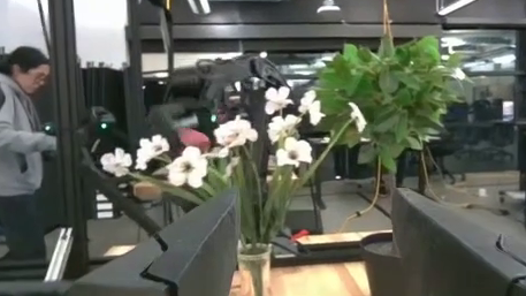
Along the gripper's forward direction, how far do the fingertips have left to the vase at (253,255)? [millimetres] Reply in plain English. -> The approach-axis offset between the TCP and the vase at (253,255) is 293 mm.
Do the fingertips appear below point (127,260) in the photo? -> No.
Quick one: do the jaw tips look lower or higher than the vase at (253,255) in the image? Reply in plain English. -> In the image, the jaw tips appear higher than the vase at (253,255).
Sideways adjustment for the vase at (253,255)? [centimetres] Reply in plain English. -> Laterally, the vase at (253,255) lies away from the gripper tips by 5.6 cm to the left.
